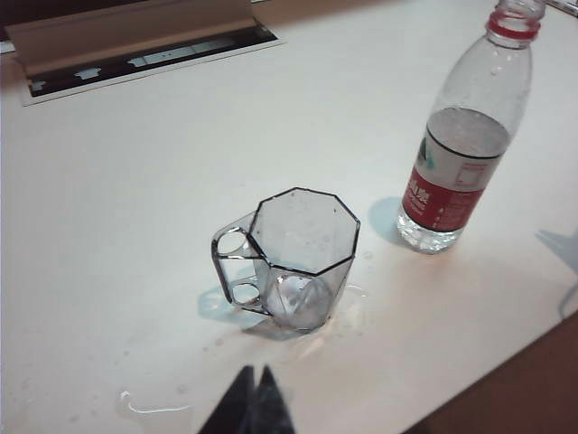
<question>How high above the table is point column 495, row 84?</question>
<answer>approximately 181 mm</answer>
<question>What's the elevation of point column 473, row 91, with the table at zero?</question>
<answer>approximately 173 mm</answer>
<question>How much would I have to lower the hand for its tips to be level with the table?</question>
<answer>approximately 235 mm</answer>
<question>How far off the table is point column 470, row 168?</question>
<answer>approximately 115 mm</answer>
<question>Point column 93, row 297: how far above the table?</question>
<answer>approximately 0 mm</answer>
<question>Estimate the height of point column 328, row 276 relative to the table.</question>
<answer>approximately 91 mm</answer>
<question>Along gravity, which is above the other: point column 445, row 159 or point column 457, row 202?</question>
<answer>point column 445, row 159</answer>
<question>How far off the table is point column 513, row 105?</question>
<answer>approximately 168 mm</answer>
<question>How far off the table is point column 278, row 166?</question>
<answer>approximately 0 mm</answer>
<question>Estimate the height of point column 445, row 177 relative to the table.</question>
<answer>approximately 101 mm</answer>
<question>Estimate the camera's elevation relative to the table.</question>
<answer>approximately 332 mm</answer>
